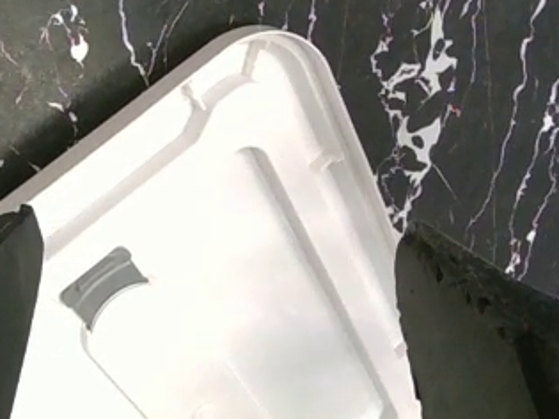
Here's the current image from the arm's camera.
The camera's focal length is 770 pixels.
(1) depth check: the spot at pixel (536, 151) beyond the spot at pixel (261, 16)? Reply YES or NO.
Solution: YES
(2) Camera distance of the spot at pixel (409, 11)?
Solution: 31.1 centimetres
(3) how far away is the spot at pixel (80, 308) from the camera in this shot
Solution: 27.3 centimetres
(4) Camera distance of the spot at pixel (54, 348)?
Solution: 27.4 centimetres
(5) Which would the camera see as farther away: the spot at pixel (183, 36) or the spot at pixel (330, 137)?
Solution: The spot at pixel (330, 137)
